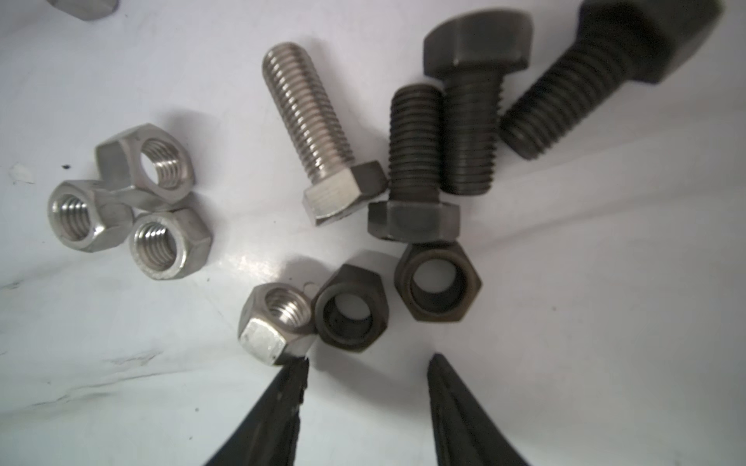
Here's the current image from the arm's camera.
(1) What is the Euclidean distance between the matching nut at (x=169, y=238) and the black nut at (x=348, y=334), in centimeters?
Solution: 7.5 cm
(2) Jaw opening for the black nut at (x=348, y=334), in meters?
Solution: 0.024 m
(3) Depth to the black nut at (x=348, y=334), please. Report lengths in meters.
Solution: 0.088 m
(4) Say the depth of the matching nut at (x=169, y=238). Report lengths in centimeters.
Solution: 9.9 cm
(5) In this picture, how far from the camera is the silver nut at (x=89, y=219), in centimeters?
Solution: 10.0 cm
